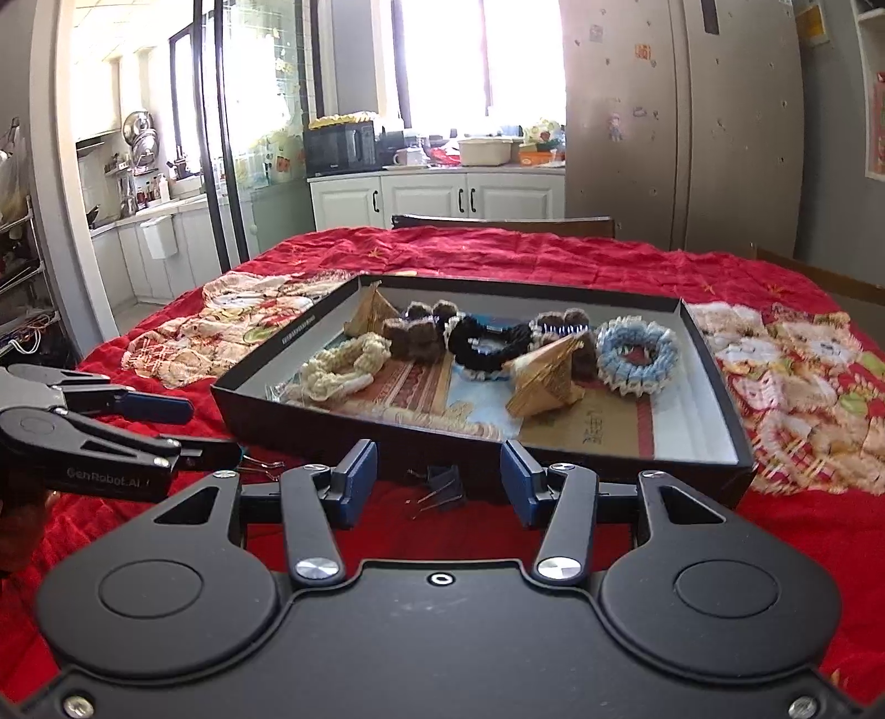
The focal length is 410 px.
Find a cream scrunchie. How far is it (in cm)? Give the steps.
Pixel: (364, 355)
Opposite edges: (301, 385), (389, 351)
Apparent size = sqrt((389 - 301)^2 + (385 - 351)^2) = 94 px
Actual size ≈ 6.8 cm
Distance = focal length * actual size / apparent size = 410 * 6.8 / 94 = 29.7 cm
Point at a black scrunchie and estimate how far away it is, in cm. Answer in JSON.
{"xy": [518, 338], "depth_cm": 29.7}
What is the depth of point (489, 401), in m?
0.271
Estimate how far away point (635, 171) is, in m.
1.190
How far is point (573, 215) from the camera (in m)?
1.342
